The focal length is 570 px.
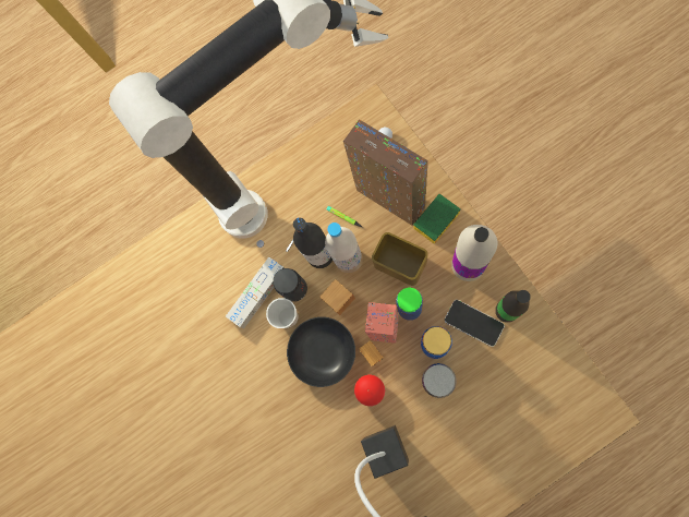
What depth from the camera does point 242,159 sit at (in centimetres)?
253.4

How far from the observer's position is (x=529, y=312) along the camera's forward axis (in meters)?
1.481

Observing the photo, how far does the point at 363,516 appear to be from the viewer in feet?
4.646

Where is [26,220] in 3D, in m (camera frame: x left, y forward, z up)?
(1.435, 2.590, 0.170)

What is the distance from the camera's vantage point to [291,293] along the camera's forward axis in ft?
4.799

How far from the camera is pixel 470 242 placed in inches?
49.78

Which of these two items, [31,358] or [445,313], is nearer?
[445,313]

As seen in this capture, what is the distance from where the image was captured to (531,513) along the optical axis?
6.823 ft

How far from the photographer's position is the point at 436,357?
1.412m

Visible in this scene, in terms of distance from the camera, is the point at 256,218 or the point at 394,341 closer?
the point at 394,341

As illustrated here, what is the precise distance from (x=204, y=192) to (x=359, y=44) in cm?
48.2

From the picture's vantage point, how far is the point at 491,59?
2.505 meters

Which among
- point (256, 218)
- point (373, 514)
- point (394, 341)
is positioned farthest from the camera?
point (256, 218)

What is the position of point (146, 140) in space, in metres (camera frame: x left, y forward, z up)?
(0.346, 1.003, 0.207)

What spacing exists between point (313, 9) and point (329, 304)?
2.358ft

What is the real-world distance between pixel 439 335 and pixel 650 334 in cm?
122.1

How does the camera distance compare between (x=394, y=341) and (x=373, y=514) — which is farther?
(x=394, y=341)

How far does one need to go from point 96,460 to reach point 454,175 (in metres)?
1.677

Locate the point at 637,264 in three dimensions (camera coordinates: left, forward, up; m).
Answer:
(-1.143, 2.235, -0.024)

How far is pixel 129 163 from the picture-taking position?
102.21 inches

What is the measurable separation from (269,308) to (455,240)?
527 mm

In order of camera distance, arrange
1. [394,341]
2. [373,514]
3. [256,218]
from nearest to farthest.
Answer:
[373,514]
[394,341]
[256,218]

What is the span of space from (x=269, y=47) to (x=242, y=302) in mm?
699
